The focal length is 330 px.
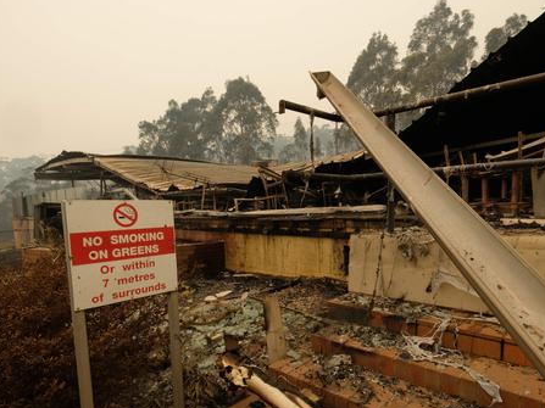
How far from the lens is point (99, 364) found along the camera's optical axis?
262cm

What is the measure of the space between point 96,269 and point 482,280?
82.4 inches

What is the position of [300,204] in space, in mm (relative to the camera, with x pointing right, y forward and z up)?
(727, 8192, 8)

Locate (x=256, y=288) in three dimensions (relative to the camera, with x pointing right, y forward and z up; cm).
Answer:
(-21, 493, -122)

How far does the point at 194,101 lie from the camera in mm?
56948

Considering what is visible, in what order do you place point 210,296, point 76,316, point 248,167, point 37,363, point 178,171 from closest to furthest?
point 76,316
point 37,363
point 210,296
point 178,171
point 248,167

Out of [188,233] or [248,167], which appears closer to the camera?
[188,233]

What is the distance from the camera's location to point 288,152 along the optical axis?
54975mm

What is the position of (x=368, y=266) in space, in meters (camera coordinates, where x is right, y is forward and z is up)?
(0.84, 2.79, -0.53)

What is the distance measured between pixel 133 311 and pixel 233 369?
120 centimetres

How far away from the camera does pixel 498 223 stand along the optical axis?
8.19ft

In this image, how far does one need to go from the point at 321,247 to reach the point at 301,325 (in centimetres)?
148

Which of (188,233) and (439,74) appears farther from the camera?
(439,74)

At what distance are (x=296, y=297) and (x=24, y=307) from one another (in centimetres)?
247

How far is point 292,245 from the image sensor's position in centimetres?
487

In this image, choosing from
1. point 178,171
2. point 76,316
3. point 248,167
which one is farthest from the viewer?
point 248,167

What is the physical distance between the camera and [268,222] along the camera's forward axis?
518 cm

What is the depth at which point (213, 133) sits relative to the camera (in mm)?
49898

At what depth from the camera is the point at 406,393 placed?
6.19 ft

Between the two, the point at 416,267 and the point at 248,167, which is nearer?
the point at 416,267

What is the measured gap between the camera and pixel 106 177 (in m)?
17.9

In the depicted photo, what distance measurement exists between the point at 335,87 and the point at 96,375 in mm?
2612

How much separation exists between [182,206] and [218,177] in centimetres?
297
